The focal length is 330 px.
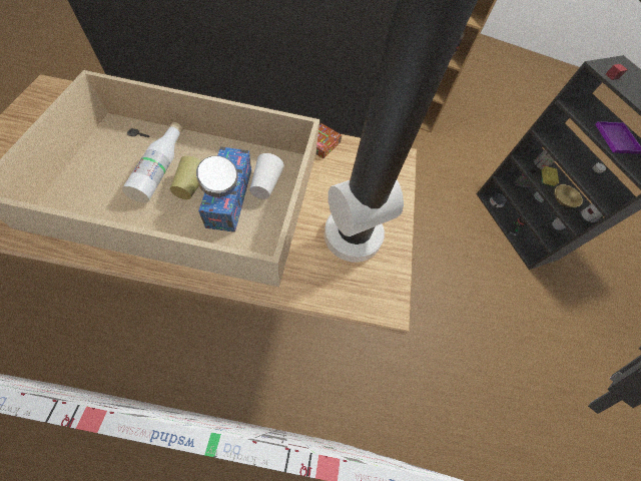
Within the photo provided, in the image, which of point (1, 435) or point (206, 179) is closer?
point (206, 179)

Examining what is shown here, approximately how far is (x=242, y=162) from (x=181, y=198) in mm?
170

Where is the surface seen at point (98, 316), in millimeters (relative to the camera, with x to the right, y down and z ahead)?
(-981, 335, 1453)

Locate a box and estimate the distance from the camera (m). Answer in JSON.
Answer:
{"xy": [231, 203], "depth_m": 0.714}

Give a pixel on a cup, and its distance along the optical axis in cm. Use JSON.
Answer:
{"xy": [265, 175], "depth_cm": 77.5}

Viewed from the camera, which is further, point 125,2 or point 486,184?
point 486,184

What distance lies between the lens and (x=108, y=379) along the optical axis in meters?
1.335

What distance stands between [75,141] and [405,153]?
0.817 meters

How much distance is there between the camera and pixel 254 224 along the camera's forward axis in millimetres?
778

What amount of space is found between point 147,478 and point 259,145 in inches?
49.13

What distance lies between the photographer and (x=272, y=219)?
2.589 feet

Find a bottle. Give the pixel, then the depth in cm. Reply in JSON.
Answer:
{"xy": [152, 166], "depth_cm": 76.6}

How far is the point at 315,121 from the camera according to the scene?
80.1 centimetres

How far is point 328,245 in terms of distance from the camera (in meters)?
0.758

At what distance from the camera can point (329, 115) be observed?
1214 mm

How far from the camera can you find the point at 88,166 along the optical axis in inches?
32.13

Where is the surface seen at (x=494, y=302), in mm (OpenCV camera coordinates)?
(879, 312, 1661)

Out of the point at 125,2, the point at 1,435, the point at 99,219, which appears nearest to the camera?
the point at 99,219

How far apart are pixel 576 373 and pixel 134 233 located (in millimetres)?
1889

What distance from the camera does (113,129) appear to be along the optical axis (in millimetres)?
883
